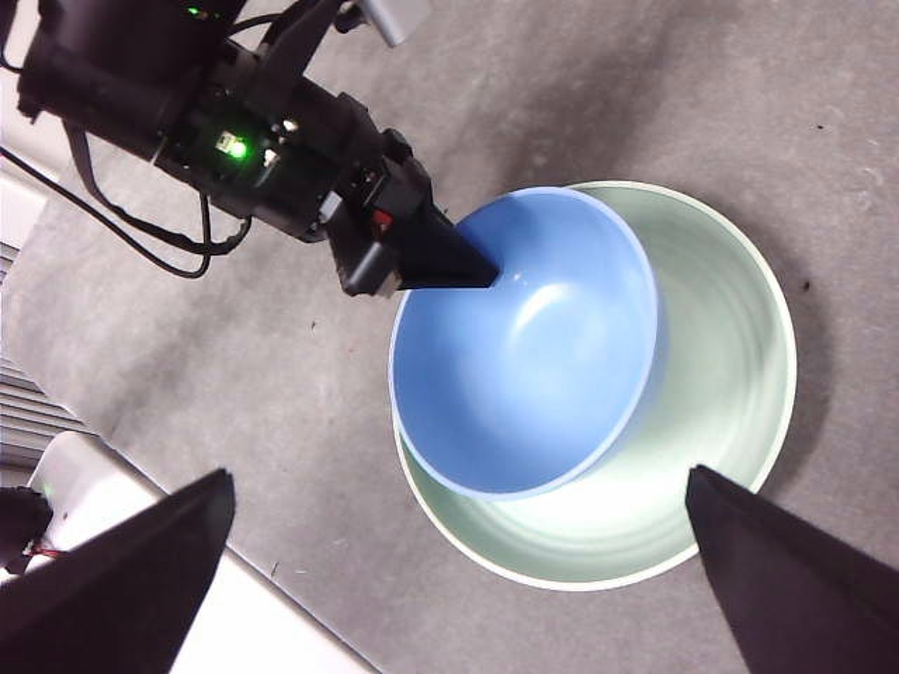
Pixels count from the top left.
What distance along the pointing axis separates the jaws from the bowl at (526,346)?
It's 20.3cm.

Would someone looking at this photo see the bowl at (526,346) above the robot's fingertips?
Yes.

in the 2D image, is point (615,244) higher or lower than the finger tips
Point (615,244) is higher in the 2D image.

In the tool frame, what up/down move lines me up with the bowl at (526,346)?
Go 5.3cm down.

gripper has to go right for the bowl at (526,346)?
yes

